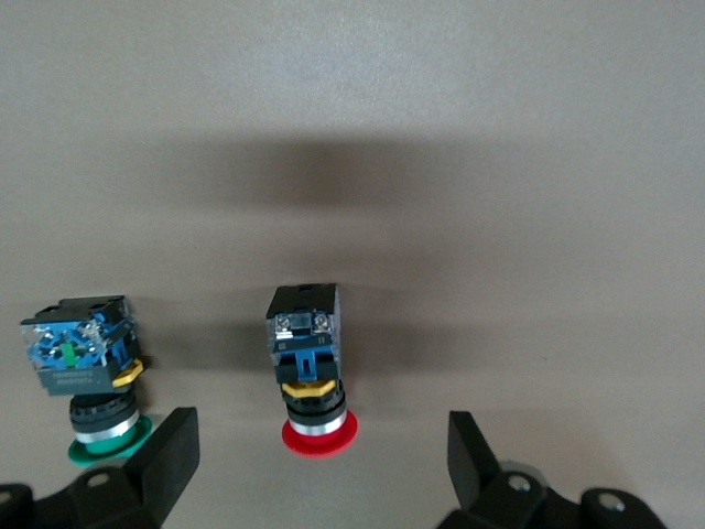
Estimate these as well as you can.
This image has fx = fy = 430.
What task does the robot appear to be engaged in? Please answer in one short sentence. The robot appears to be preparing to pick up one of the push-button switches lying on the surface.
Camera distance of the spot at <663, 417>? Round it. 9 inches
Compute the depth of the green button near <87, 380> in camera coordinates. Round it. 8 inches
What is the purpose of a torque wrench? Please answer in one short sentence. A torque wrench is used to tighten a fastener to a specified torque.
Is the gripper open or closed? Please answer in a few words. The gripper is open.
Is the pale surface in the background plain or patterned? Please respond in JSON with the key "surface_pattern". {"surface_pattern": "plain"}
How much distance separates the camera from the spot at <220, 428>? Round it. 10 inches
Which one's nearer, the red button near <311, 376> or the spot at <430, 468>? the red button near <311, 376>
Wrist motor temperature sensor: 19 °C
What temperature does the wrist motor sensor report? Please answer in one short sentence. The wrist motor sensor reports a temperature of 19 °C.
